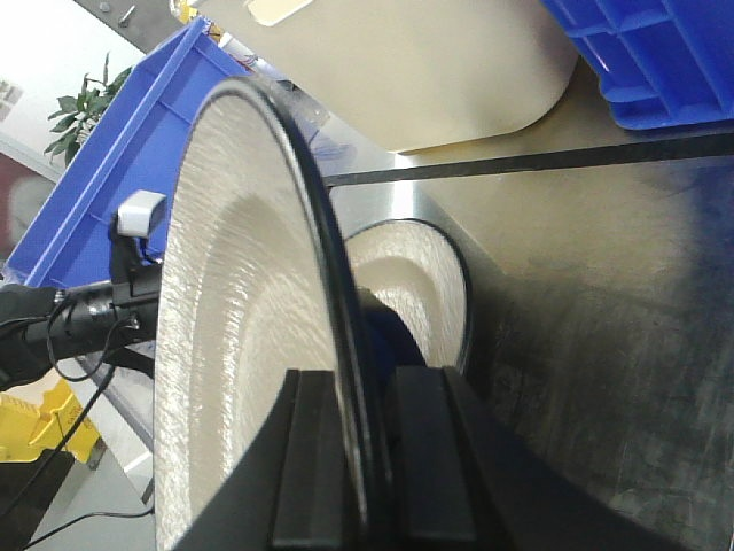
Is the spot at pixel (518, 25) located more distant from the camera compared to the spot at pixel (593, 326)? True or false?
true
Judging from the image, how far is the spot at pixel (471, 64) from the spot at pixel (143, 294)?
33.3 cm
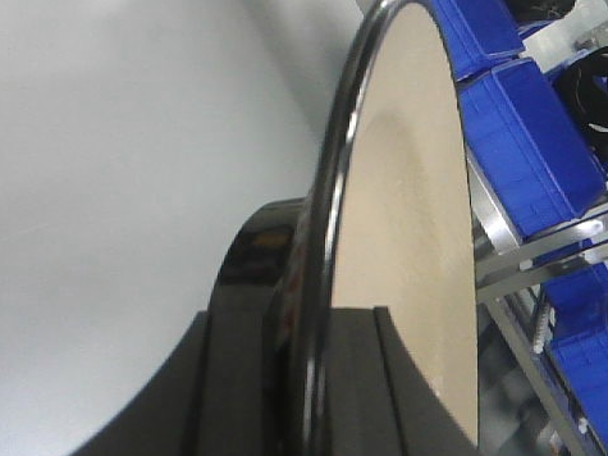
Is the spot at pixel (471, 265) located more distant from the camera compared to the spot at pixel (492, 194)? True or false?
false
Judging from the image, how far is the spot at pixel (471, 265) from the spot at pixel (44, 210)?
107.9 cm
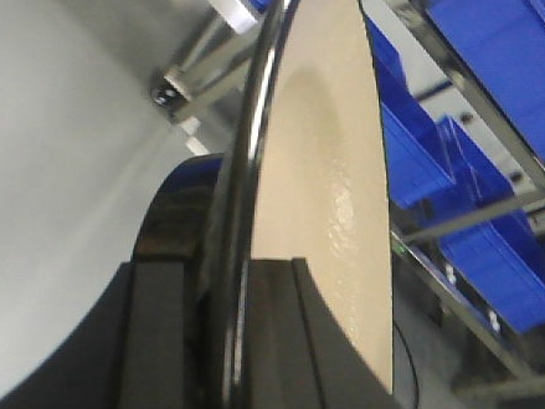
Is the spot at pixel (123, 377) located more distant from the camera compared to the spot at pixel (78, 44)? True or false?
false
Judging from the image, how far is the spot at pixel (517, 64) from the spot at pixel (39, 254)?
103.2 cm
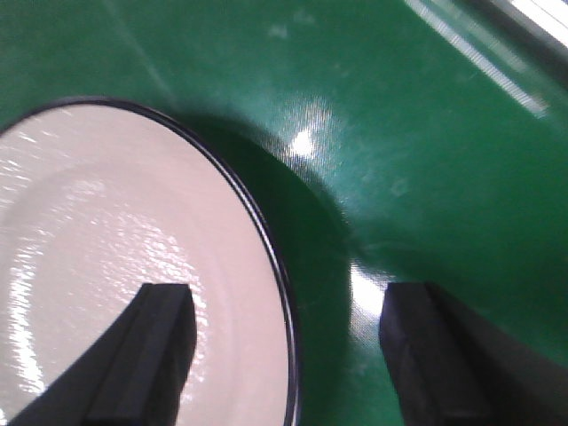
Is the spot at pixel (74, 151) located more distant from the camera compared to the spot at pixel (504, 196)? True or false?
true
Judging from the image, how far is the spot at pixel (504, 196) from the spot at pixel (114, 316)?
19.7 cm
